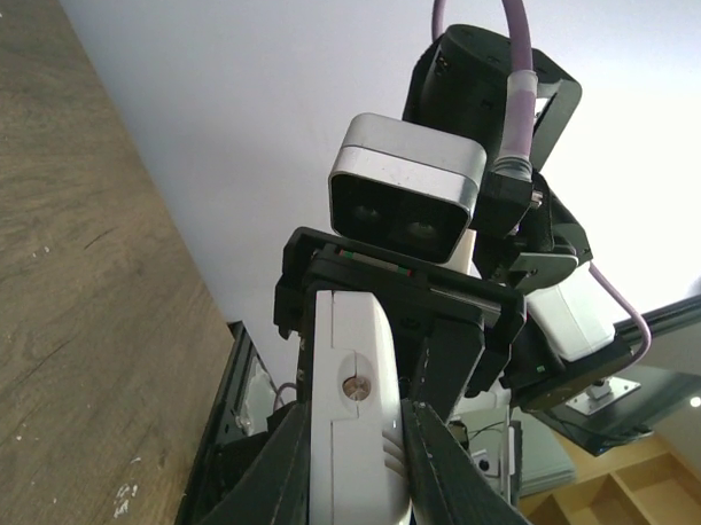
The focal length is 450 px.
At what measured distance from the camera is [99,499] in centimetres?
33.8

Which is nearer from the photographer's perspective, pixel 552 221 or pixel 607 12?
pixel 552 221

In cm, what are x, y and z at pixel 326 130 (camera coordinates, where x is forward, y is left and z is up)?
(69.7, 3.7, 20.5)

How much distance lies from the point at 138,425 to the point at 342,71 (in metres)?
0.538

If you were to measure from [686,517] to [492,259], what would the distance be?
10.436 ft

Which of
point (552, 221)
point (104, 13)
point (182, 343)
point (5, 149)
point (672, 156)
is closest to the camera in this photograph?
point (552, 221)

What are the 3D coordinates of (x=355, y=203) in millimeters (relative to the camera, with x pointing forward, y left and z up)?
(138, -1, 18)

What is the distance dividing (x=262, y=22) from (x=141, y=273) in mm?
390

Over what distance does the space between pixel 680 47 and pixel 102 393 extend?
36.13 inches

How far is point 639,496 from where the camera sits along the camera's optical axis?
262.2cm

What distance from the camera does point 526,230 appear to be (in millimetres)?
255

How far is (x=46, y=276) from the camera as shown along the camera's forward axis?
0.371 m

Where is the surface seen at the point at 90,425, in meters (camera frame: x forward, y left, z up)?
(0.358, 0.208, -0.131)

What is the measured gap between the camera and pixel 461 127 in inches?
7.94

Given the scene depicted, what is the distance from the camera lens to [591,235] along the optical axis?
80.1 cm

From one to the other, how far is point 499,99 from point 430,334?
0.342ft

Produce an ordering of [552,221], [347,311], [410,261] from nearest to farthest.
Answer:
1. [347,311]
2. [410,261]
3. [552,221]

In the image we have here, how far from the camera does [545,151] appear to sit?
0.759ft

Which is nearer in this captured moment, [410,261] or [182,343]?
[410,261]

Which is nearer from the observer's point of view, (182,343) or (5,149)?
(5,149)

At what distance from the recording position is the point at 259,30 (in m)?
0.641

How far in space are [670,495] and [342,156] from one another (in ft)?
11.161

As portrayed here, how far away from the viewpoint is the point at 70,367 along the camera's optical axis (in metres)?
0.360
